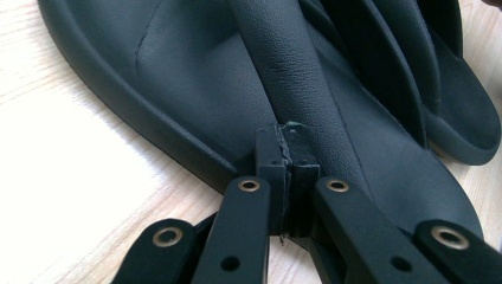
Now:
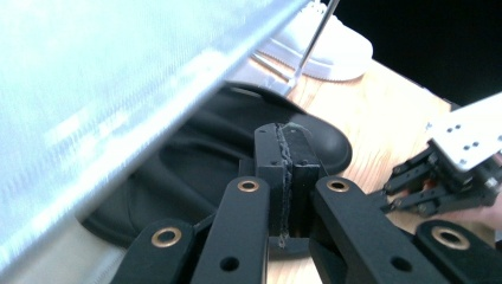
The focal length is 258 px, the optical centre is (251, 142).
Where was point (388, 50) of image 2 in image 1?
out of view
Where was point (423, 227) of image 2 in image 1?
on the gripper
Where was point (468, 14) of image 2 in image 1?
out of view
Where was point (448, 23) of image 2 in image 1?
out of view
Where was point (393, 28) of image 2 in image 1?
out of view
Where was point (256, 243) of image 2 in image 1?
on the gripper
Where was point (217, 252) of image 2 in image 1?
on the gripper
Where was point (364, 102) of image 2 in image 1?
out of view
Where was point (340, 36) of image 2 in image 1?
out of view
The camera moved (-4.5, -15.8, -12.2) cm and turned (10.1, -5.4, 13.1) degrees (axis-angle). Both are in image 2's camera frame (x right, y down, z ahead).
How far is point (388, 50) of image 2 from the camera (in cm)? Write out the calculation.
In image 1: out of view, so can't triangulate
Depth ≈ 68.9 cm
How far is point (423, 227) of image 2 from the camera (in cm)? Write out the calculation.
In image 1: it moves with the camera, so can't triangulate
Depth ≈ 5.7 cm
